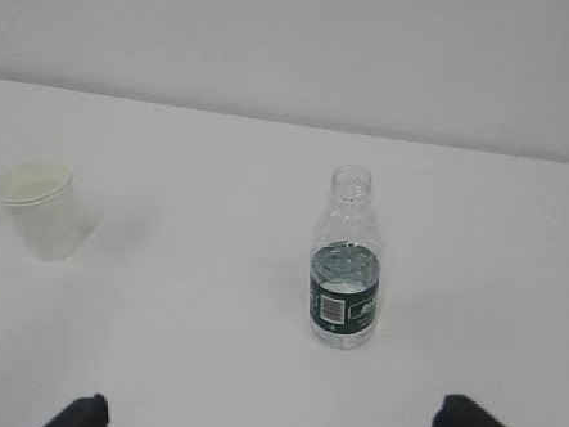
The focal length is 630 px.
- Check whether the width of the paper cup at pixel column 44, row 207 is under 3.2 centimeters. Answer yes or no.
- no
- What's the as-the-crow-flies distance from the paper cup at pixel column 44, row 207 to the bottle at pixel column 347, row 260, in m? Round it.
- 0.31 meters
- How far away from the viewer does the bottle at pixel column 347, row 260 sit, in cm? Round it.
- 50 centimeters
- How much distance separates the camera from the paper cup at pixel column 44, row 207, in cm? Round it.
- 61 centimeters
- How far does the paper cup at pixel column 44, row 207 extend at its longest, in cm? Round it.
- 10 centimeters
